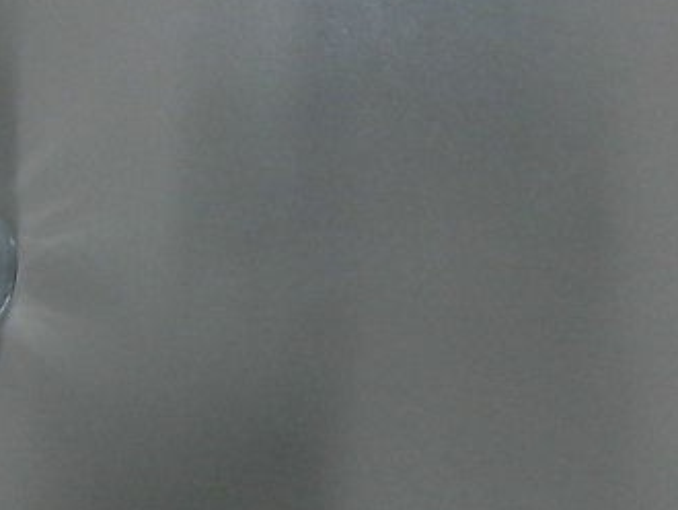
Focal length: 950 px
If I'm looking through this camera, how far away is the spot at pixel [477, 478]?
The camera is 36.7 centimetres from the spot at pixel [477, 478].
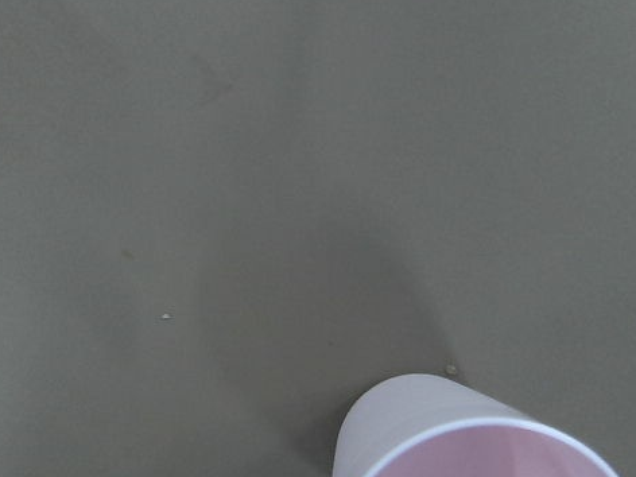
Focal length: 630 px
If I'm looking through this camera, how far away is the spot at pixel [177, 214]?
The camera is 21.8 centimetres from the spot at pixel [177, 214].
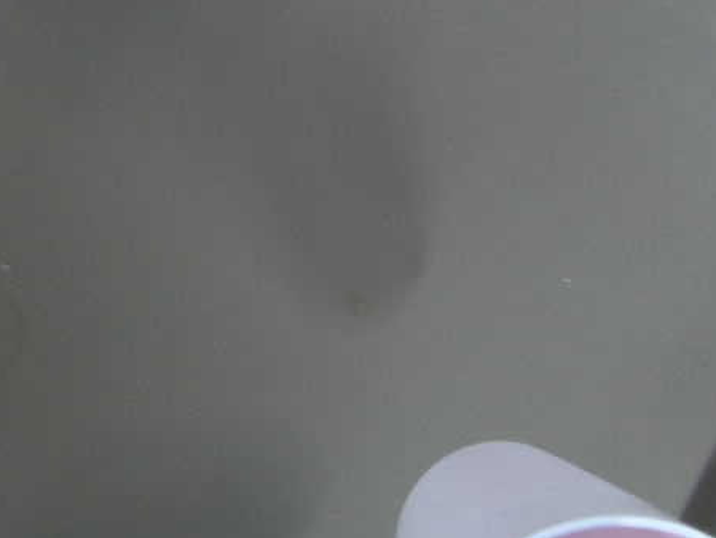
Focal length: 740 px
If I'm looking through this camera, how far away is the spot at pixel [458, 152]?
The camera is 30.5 centimetres from the spot at pixel [458, 152].
